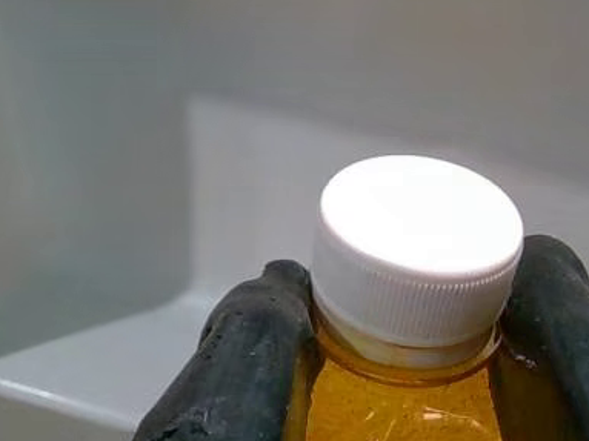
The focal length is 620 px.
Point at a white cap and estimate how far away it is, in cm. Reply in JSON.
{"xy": [417, 245], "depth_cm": 7.6}
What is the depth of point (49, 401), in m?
0.222
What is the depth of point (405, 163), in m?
0.091
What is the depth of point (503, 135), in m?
0.190
